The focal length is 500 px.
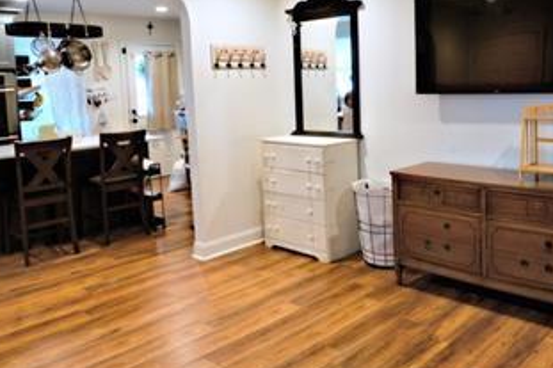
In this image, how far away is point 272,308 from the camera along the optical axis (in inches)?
135

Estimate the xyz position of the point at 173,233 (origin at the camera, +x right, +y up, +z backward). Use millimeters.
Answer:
(-963, -453, -5363)

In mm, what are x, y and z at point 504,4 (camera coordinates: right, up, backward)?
(1471, 1161, -2952)

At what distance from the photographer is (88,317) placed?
359 centimetres

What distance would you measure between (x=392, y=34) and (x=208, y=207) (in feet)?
6.93

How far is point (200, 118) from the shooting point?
4385 millimetres

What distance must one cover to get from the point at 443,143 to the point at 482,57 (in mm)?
743

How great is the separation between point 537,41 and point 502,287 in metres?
1.53

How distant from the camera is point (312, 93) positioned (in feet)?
14.9

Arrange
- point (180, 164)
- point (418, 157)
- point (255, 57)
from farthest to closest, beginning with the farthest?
point (180, 164)
point (255, 57)
point (418, 157)

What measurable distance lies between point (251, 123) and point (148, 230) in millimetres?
1598

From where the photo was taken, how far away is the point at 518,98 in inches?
122

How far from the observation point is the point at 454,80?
334 centimetres

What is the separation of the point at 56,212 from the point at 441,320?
3.90 m

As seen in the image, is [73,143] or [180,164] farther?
[180,164]

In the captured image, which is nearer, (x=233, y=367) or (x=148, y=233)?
(x=233, y=367)

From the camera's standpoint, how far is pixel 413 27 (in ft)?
12.0

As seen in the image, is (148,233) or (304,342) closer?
(304,342)

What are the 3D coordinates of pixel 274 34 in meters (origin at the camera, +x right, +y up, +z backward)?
(-0.01, 1.43, -4.73)

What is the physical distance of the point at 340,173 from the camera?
163 inches

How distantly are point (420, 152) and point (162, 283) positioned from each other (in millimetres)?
2152

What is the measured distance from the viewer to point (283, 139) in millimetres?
4385

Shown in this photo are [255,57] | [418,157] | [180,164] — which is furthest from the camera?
[180,164]
